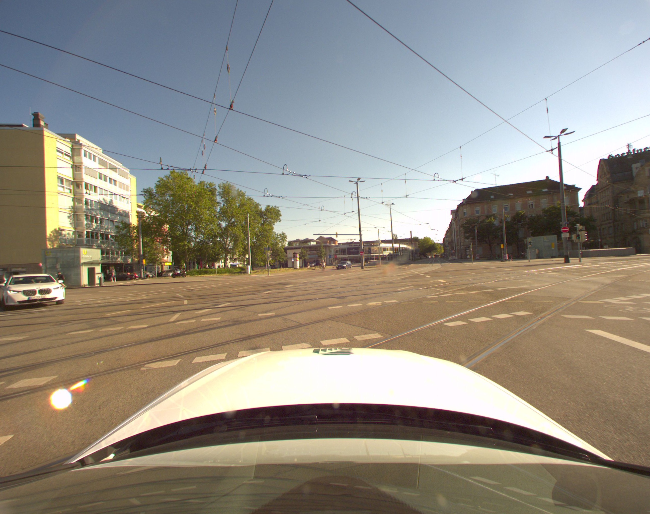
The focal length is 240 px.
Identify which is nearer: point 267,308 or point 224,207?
point 267,308

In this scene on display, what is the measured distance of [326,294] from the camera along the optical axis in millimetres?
11144

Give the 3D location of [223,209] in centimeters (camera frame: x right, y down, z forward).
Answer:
(-2105, -907, 4819)

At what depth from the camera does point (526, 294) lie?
8.61m

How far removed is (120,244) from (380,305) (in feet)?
156

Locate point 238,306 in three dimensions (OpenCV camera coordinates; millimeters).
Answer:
(-3455, 1910, 9209)

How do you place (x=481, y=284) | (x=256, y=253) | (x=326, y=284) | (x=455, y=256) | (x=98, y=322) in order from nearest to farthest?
(x=98, y=322)
(x=481, y=284)
(x=326, y=284)
(x=256, y=253)
(x=455, y=256)

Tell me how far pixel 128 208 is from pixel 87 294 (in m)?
42.4

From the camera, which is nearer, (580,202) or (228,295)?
(228,295)

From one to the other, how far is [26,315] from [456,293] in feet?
57.3

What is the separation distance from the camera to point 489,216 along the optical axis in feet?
193

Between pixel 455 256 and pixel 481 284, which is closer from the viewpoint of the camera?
pixel 481 284

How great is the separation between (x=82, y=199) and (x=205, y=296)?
44868 mm

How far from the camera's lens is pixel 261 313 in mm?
7664

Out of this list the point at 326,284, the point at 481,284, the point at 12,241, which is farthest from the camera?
the point at 12,241

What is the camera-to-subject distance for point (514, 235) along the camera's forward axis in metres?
58.5

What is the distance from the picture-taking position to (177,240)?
147ft

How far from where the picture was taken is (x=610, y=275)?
41.1 feet

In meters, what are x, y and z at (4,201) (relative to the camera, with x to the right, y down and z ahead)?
(-46.43, -7.59, 34.79)

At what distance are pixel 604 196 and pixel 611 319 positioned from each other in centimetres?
10108

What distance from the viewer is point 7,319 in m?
9.17

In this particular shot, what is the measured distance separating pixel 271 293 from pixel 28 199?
156 ft

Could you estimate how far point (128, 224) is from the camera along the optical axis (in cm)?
5063
